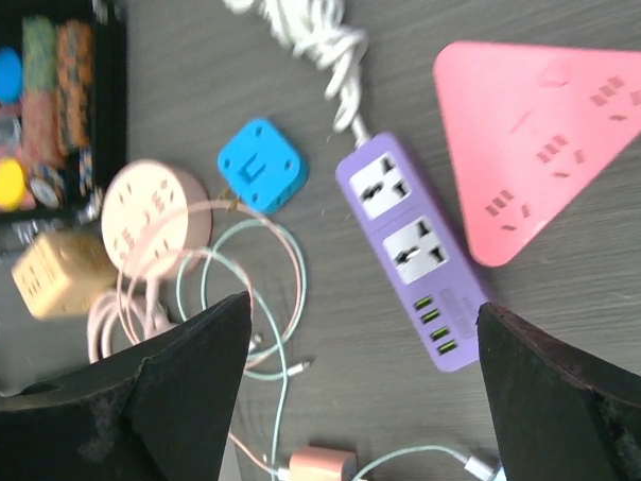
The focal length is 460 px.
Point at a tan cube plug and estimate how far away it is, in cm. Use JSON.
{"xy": [64, 271], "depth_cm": 38.6}
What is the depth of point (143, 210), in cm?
38.7
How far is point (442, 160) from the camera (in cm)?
32.0
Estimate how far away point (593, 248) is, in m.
0.283
